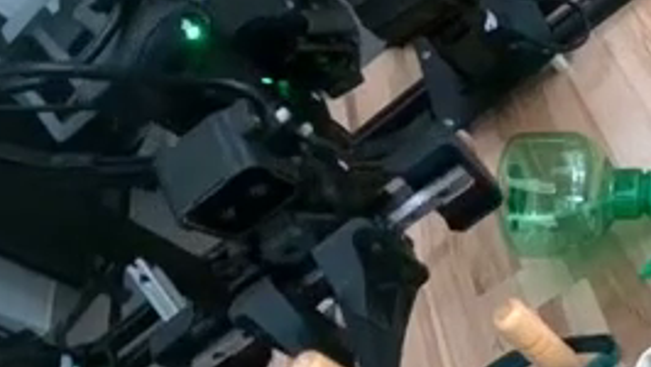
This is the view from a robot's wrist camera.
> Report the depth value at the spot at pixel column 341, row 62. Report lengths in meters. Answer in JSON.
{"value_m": 0.476}
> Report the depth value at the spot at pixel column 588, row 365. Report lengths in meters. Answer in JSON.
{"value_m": 0.331}
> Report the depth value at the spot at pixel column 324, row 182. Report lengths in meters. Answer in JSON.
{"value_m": 0.381}
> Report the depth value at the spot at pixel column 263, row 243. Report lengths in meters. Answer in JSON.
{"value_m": 0.380}
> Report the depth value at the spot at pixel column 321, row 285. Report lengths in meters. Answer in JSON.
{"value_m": 0.383}
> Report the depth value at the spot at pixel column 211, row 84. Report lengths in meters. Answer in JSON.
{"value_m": 0.402}
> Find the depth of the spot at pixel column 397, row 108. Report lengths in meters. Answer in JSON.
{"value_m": 0.790}
